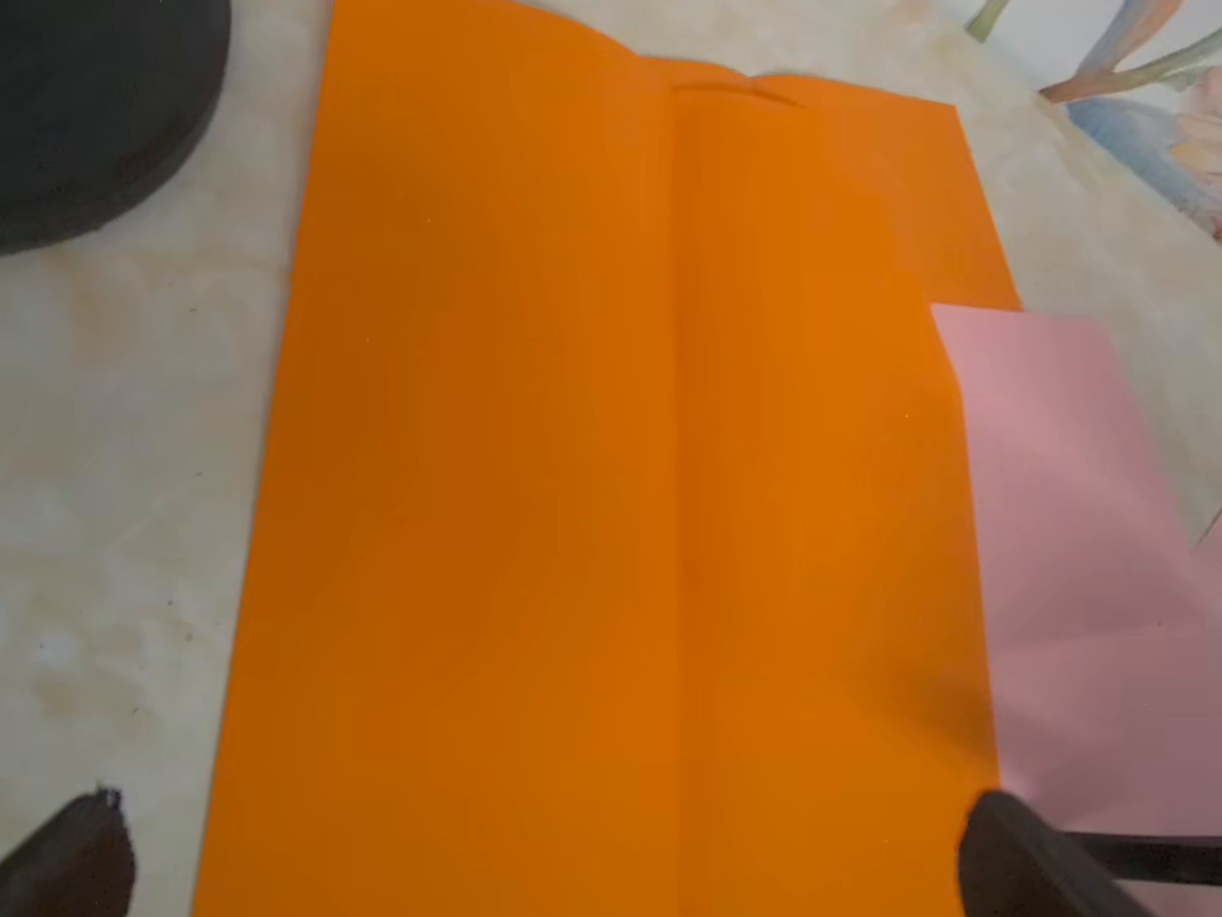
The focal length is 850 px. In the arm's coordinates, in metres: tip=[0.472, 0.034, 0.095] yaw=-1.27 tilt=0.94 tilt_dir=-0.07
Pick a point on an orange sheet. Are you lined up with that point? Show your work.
Orange sheet: pixel (605, 766)
Spot straight below the gripper: (362, 802)
Offset right in the image: about 0.052 m
Offset up in the image: about 0.006 m
Image right, in the arm's axes = (cos(yaw), sin(yaw)) = (cos(-1.27), sin(-1.27)) = (0.296, -0.955)
Image up, in the arm's axes = (-sin(yaw), cos(yaw)) = (0.955, 0.296)
Move = offset right * image right + offset up * image up = 0.052 * (0.296, -0.955) + 0.006 * (0.955, 0.296) = (0.021, -0.048) m
Target = tip + move = (0.472, 0.034) + (0.021, -0.048) = (0.493, -0.014) m
Length of the move = sqrt(0.021^2 + (-0.048)^2) = 0.052 m
Lined up (within 0.02 m)? 0.052 >= 0.02, so no
